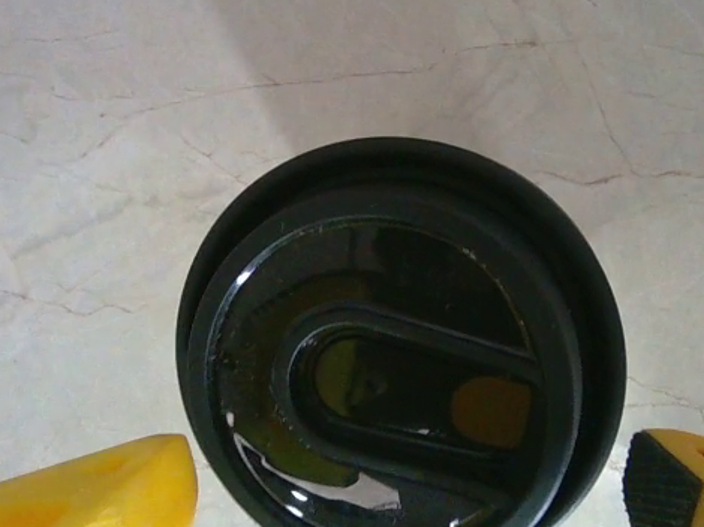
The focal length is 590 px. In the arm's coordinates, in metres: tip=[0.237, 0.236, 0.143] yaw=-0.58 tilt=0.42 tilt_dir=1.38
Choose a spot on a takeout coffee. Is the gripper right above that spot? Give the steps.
Takeout coffee: at (403, 361)
Where the gripper would land: (420, 439)
Offset right in the image ≈ -0.003 m
Offset up in the image ≈ 0.014 m
Image right, in the arm's axes = (cos(yaw), sin(yaw)) = (cos(-0.58), sin(-0.58)) = (0.836, -0.548)
Image up, in the arm's axes = (-sin(yaw), cos(yaw)) = (0.548, 0.836)
Move = offset right × image right + offset up × image up = -0.003 × (0.836, -0.548) + 0.014 × (0.548, 0.836) = (0.005, 0.013) m
Target = tip + move = (0.237, 0.236) + (0.005, 0.013) = (0.242, 0.249) m
Length of the move = √(0.005² + 0.013²) = 0.014 m
Lined up (within 0.02 m)? 0.014 < 0.02, so yes
